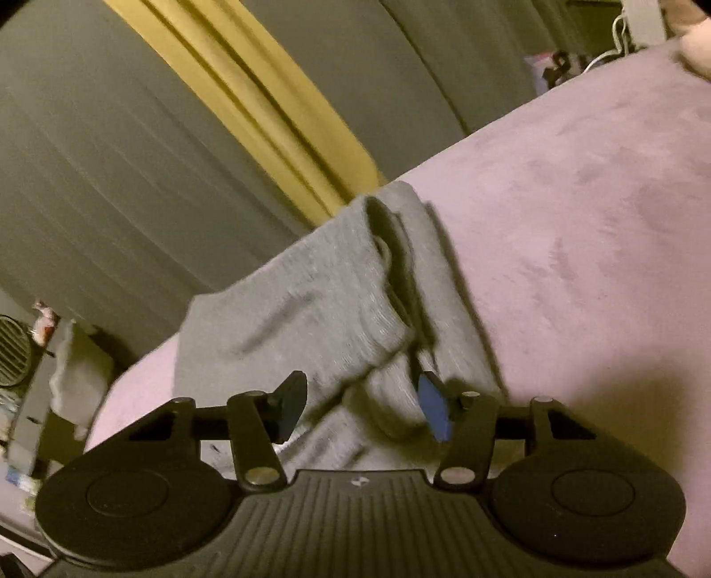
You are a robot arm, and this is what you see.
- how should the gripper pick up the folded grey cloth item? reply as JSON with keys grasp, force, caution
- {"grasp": "pinch through the folded layers together", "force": "gentle but firm", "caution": "lift slowly so it doesn't unfold, and don't catch the pink cover underneath"}
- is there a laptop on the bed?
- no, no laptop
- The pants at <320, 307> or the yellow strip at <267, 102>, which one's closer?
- The pants
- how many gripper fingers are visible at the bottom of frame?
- two
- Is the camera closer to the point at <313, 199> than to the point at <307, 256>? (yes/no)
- No
